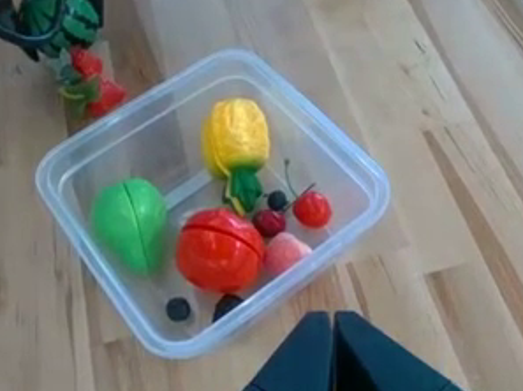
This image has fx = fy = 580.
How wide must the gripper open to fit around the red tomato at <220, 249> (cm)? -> 5.6 centimeters
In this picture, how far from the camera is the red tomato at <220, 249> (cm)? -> 34.9 centimeters
